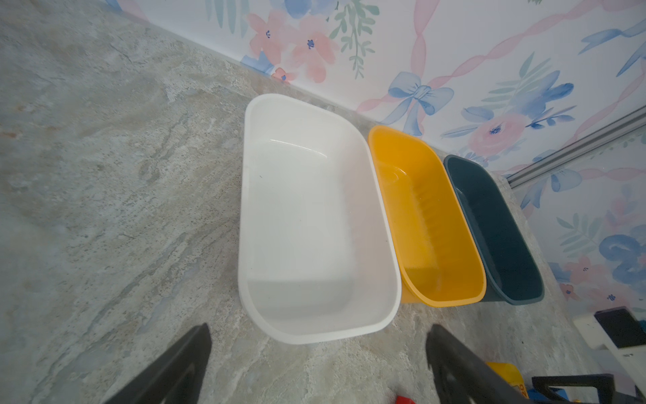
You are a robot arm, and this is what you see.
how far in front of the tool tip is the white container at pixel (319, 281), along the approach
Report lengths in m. About 0.137 m, forward only.
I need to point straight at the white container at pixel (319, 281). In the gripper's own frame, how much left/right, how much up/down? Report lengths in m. The gripper should go 0.005 m right and 0.101 m down.
